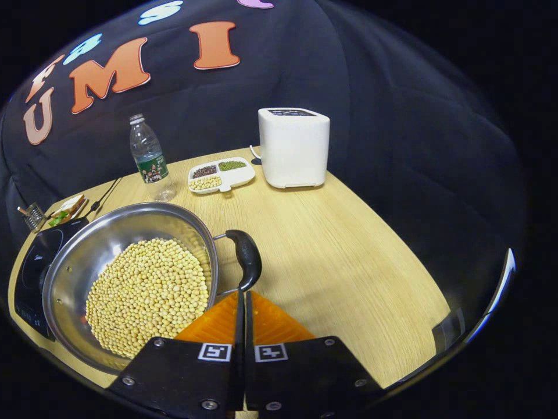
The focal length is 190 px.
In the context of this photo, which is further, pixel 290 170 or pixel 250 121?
pixel 250 121

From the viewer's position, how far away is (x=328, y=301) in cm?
18.1

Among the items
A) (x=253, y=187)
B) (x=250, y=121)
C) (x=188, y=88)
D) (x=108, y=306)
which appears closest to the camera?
(x=108, y=306)

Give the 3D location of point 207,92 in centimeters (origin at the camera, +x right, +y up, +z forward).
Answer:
(-21.5, 45.6, 47.7)

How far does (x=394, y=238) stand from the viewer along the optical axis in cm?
25.7

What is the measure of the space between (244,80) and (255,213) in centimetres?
55.4

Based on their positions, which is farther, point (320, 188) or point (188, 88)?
point (188, 88)

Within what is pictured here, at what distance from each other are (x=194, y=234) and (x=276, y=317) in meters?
0.158

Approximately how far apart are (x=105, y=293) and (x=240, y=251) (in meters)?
0.216

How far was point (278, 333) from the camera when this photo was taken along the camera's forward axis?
8.1 centimetres

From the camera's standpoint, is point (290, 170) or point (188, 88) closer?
point (290, 170)

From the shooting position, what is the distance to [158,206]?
0.221 meters

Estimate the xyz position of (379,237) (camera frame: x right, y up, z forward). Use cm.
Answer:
(16.0, -4.7, 26.0)

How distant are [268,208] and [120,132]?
61.2 centimetres

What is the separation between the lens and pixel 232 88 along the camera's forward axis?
49.7cm

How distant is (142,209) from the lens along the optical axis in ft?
0.718

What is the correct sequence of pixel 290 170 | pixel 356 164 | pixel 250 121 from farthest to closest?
pixel 356 164 > pixel 250 121 > pixel 290 170

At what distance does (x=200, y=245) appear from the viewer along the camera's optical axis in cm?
20.7

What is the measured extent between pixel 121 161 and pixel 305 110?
0.646 m

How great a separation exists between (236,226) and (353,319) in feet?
0.729

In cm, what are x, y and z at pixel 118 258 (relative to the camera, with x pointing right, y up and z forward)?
(-24.0, -8.5, 19.6)

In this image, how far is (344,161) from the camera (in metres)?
0.731

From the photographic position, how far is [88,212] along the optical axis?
286 millimetres
